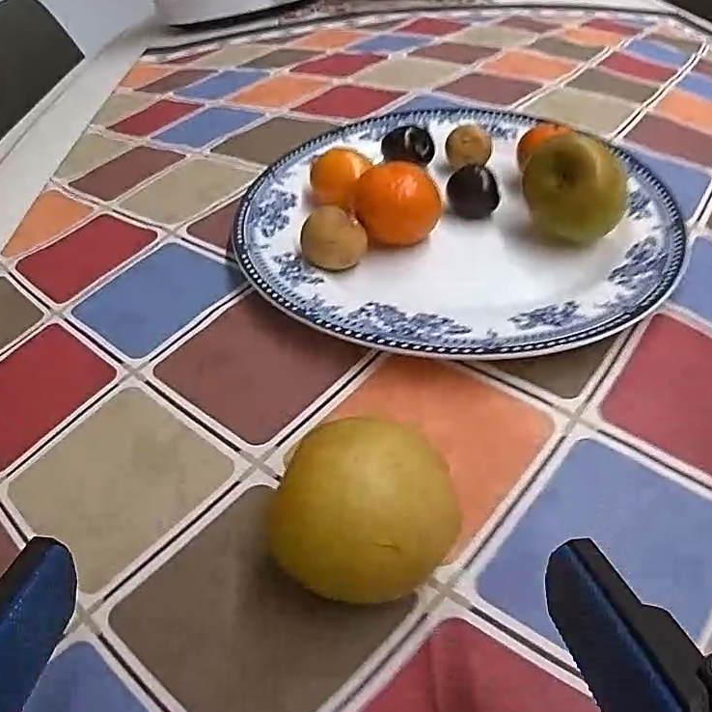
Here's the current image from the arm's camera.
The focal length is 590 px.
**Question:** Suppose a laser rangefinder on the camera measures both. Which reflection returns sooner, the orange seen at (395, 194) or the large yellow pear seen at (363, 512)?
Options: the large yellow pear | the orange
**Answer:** the large yellow pear

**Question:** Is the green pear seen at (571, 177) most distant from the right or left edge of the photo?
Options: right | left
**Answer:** left

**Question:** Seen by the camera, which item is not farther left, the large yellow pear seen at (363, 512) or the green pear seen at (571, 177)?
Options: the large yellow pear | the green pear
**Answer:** the green pear

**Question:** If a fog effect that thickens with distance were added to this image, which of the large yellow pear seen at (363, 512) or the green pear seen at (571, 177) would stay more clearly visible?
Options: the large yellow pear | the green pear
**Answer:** the large yellow pear

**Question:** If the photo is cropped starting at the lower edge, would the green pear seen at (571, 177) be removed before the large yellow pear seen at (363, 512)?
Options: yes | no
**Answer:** no

